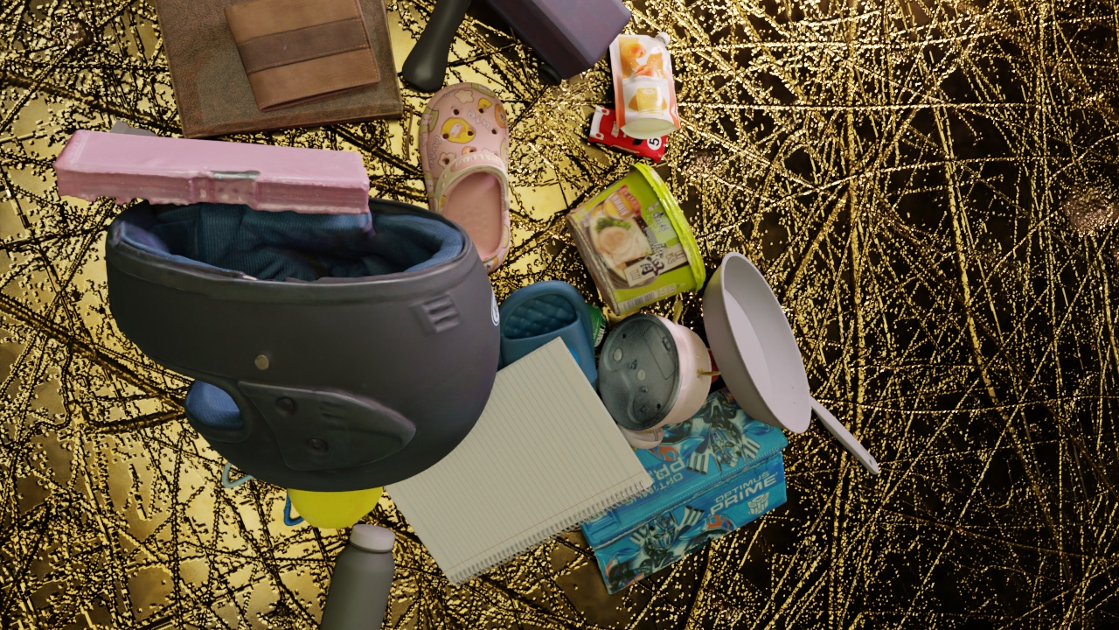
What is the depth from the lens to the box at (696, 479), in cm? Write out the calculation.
Edges: (585, 537), (783, 433)
True span across the view ≈ 24.4 cm
Span in pixels = sqrt((783 - 585)^2 + (537 - 433)^2) = 224 px
Focal length ≈ 800 px
Distance from the camera = focal length * true span / span in pixels = 800 * 24.4 / 224 = 87.1 cm
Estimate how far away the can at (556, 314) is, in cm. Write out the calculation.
Edges: (500, 313), (602, 316)
True span across the view ≈ 10.8 cm
Span in pixels = sqrt((602 - 500)^2 + (316 - 313)^2) = 102 px
Distance from the camera = focal length * true span / span in pixels = 800 * 10.8 / 102 = 84.7 cm
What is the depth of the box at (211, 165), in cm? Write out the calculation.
Edges: (54, 163), (368, 187)
True span across the view ≈ 27.4 cm
Span in pixels = sqrt((368 - 54)^2 + (187 - 163)^2) = 315 px
Distance from the camera = focal length * true span / span in pixels = 800 * 27.4 / 315 = 69.6 cm
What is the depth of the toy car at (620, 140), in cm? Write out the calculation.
Edges: (590, 122), (666, 145)
True span across the view ≈ 8.6 cm
Span in pixels = sqrt((666 - 590)^2 + (145 - 122)^2) = 79 px
Distance from the camera = focal length * true span / span in pixels = 800 * 8.6 / 79 = 87.1 cm
